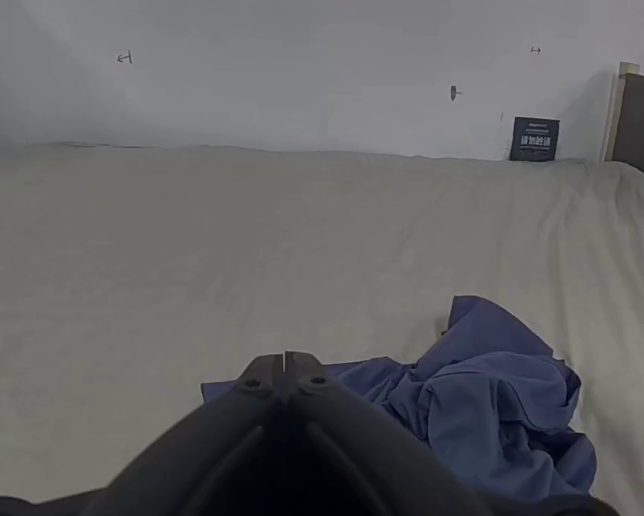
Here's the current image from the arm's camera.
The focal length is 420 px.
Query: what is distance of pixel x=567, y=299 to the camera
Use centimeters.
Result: 55.0
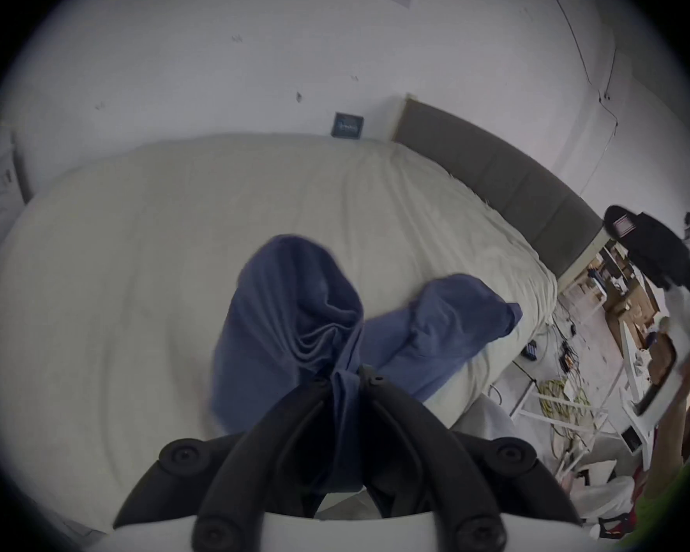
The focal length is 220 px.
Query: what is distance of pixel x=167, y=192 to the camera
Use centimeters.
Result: 38.4
